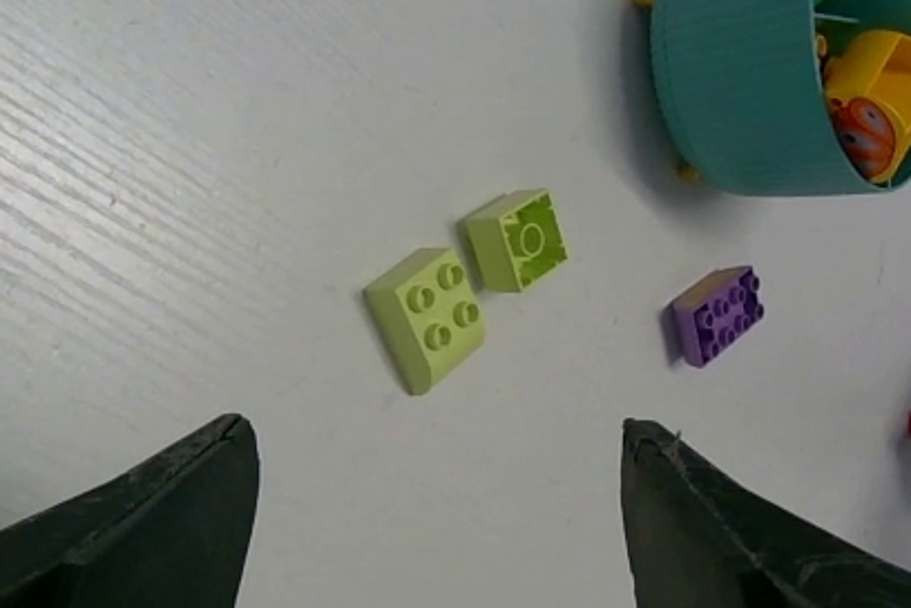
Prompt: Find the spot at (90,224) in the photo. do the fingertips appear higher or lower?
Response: The fingertips are lower in the photo.

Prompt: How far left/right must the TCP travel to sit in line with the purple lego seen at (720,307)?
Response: Should be 13.2 centimetres right.

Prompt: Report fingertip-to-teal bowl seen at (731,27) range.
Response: 28.9 centimetres in a straight line.

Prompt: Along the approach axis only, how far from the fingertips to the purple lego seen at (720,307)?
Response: I'd say 21.4 centimetres.

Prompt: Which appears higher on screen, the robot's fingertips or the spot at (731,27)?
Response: The spot at (731,27) is higher in the image.

